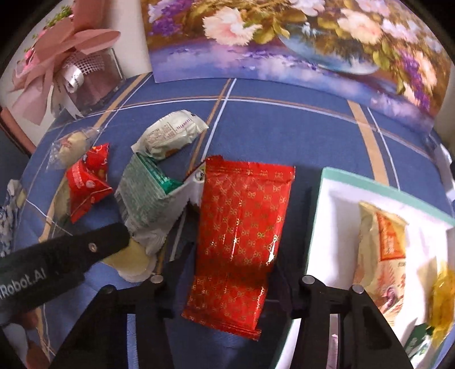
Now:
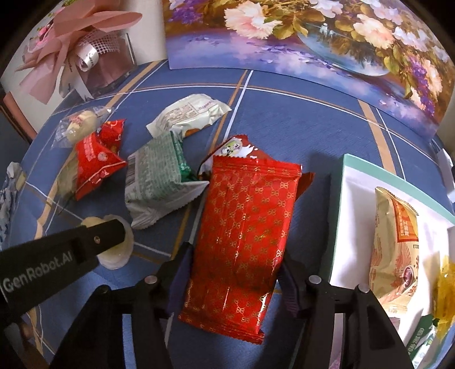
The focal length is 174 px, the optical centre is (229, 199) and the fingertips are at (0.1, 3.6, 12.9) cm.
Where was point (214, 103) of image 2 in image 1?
[192, 121]
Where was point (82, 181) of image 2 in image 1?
[75, 206]
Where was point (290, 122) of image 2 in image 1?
[271, 133]
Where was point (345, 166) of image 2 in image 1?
[323, 182]
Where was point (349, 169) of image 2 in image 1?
[331, 182]
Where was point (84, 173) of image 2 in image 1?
[75, 199]
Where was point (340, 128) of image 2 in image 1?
[326, 134]
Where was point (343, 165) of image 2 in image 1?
[321, 181]
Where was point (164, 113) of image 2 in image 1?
[145, 135]
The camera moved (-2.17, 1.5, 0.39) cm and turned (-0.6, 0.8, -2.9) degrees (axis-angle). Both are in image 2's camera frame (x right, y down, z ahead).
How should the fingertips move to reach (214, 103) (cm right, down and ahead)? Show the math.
In image 1: (192, 121)
Lens distortion: noticeable, but triangulation still works here
Corrected for the turn = (192, 121) rotated by (0.6, -0.8, 2.9) degrees = (193, 117)
Disparity in x = 193 - 214 = -21 px
Pixels from centre = 193 - 229 = -36 px
Depth = (focal length × move right - pixels from centre × move ahead) / disparity = (174 × (-2.17) - (-36) × 0.39) / (-21) = (-377.58 - (-14.04)) / (-21) = -363.54 / (-21) = 17.3 cm
Right of the camera ≈ -1.7 cm
Down from the camera ≈ -10.8 cm
Offset = (right, down, depth) - fingertips = (-1.7, -10.8, 17.3) - (0.1, 3.6, 12.9) = (-1.8, -14.4, 4.4) cm
Would the fingertips close on that exact spot? no
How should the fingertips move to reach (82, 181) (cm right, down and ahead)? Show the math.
In image 1: (75, 206)
Lens distortion: too large to triangulate
Estimated depth ≈ 12.3 cm
Right of the camera ≈ -14.2 cm
Down from the camera ≈ -1.7 cm
Offset = (right, down, depth) - fingertips = (-14.2, -1.7, 12.3) - (0.1, 3.6, 12.9) = (-14.3, -5.3, -0.6) cm
Would the fingertips close on that exact spot? no
